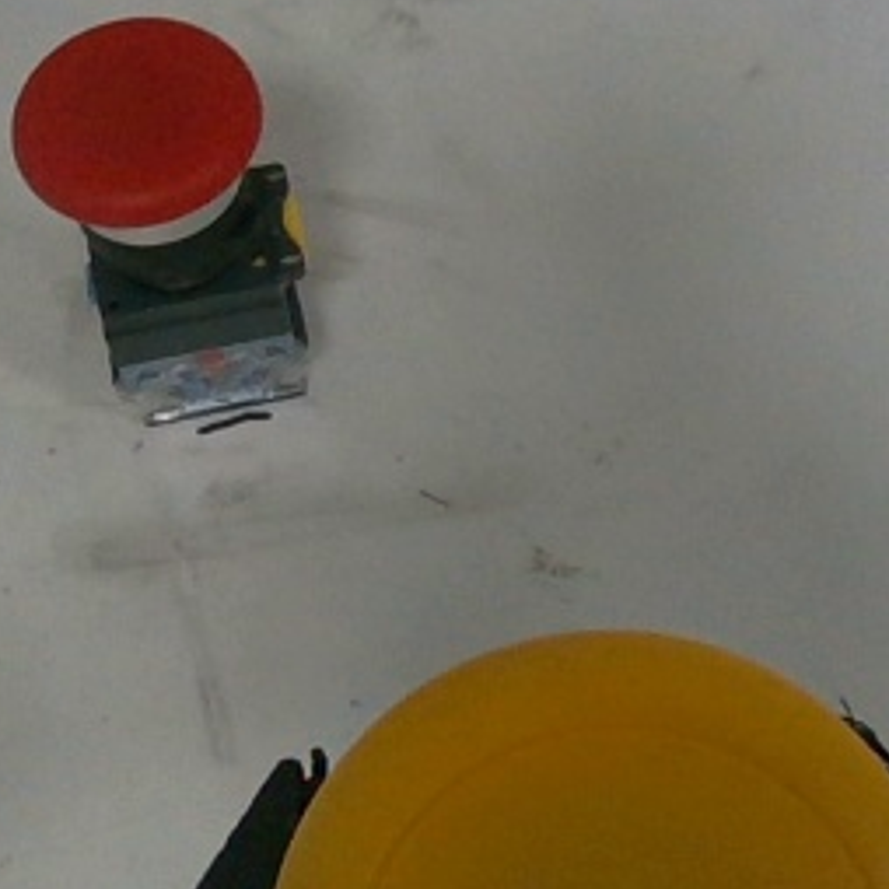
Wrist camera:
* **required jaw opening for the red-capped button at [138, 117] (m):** 0.038
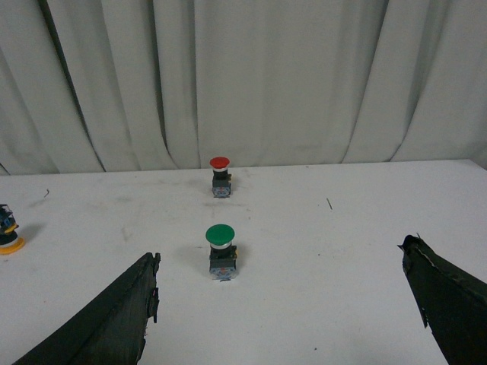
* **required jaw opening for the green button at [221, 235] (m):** 0.037
